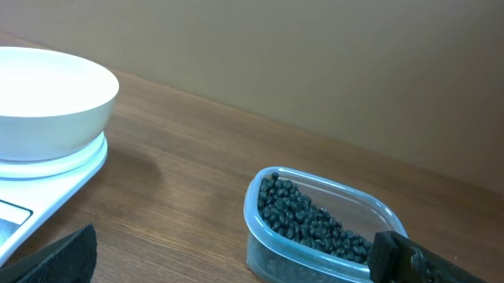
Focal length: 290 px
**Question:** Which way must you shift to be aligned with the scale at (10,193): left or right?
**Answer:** left

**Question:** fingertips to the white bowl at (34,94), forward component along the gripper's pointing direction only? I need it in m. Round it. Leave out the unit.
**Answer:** 0.27

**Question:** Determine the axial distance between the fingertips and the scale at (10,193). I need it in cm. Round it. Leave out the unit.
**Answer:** 15

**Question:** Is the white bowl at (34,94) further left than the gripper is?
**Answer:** yes

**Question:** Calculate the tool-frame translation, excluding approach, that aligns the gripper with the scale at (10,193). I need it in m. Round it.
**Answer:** left by 0.21, then down by 0.08

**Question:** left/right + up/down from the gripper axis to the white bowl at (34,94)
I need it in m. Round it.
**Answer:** left by 0.25, then down by 0.03

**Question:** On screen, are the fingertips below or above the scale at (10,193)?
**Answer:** below

